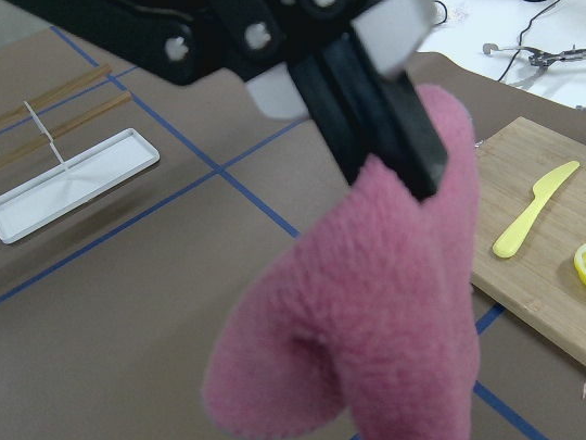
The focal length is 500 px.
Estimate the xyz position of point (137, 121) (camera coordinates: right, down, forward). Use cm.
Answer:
(-26.0, -16.5, 83.6)

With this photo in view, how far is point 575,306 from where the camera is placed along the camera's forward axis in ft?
1.486

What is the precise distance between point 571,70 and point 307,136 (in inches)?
21.06

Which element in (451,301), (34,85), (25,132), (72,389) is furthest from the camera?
(34,85)

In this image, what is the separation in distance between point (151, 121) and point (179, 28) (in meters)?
0.741

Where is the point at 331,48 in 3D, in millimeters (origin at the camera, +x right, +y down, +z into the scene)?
(9, -42, 121)

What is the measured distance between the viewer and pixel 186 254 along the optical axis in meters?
0.602

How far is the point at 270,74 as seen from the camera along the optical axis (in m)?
0.131

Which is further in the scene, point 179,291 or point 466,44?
point 466,44

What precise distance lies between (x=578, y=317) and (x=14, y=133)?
893 mm

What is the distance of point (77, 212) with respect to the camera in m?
0.693

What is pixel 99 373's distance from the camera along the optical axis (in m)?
0.508

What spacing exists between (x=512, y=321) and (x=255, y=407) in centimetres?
38.1

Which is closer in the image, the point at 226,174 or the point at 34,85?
the point at 226,174

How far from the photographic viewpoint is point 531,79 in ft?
2.969

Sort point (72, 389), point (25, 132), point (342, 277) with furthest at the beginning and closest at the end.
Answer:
point (25, 132) > point (72, 389) > point (342, 277)

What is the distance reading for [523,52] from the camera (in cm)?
96.6

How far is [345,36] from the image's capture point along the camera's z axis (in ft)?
0.389

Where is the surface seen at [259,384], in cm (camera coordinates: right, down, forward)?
(-1.0, 5.0, 15.4)

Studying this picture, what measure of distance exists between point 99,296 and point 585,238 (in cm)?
52.6

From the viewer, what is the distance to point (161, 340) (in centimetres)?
52.3

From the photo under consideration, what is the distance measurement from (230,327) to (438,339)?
0.058m
